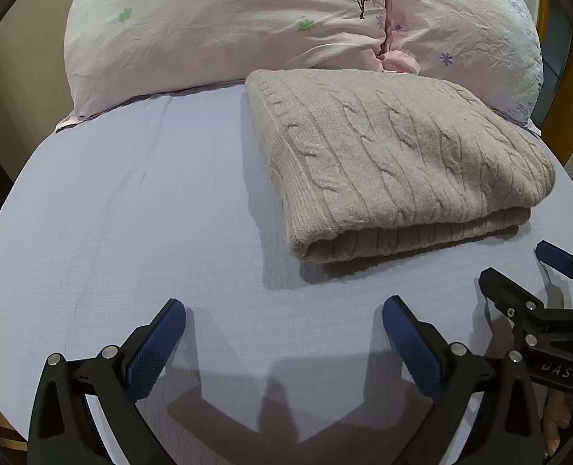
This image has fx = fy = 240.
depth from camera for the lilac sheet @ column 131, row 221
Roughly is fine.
Approx. 6 in
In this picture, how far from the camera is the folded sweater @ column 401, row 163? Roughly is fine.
Approx. 5 in
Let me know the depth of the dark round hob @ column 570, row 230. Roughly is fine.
Can't see any dark round hob
